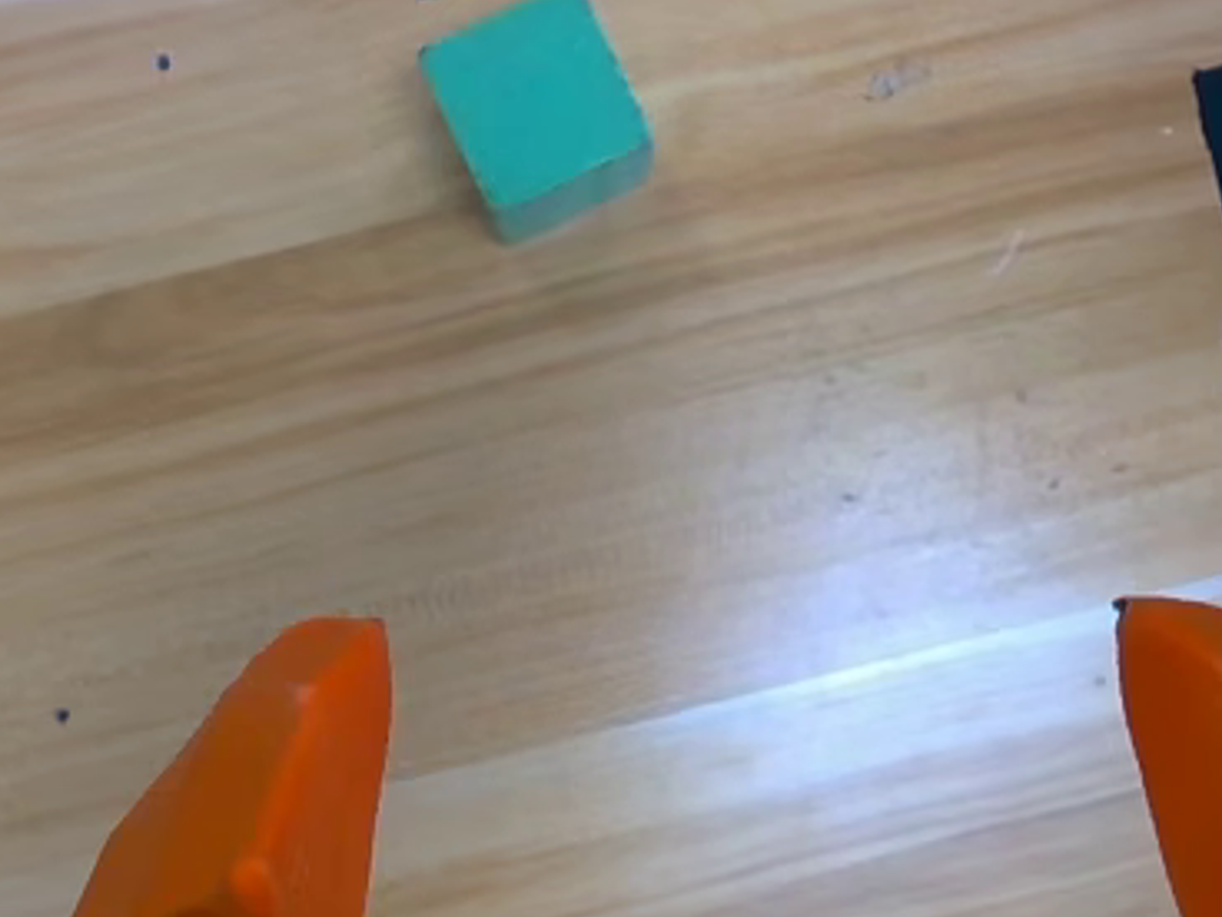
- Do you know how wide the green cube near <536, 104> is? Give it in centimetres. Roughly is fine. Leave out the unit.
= 4
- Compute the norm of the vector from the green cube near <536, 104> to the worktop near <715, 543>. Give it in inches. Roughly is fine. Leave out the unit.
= 5
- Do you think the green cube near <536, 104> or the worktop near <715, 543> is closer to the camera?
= green cube
